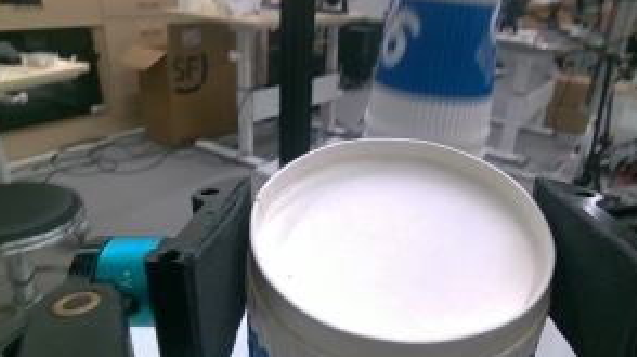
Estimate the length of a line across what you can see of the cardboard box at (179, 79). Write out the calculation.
True size ~ 62.6 cm
Edges: (175, 24), (184, 143)
Apparent size = sqrt((184 - 175)**2 + (143 - 24)**2) = 119 px
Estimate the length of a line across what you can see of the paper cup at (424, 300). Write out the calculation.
True size ~ 5.2 cm
Edges: (247, 302), (546, 299)
Apparent size = sqrt((546 - 247)**2 + (302 - 299)**2) = 299 px
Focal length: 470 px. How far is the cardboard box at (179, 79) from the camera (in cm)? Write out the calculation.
Depth = focal length * true size / apparent size = 470 * 62.6 / 119 = 247.2 cm
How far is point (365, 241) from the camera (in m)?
0.092
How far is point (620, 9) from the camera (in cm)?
175.5
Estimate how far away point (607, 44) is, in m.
1.613
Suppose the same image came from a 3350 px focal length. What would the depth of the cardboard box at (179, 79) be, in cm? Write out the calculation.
Depth = focal length * true size / apparent size = 3350 * 62.6 / 119 = 1762.3 cm
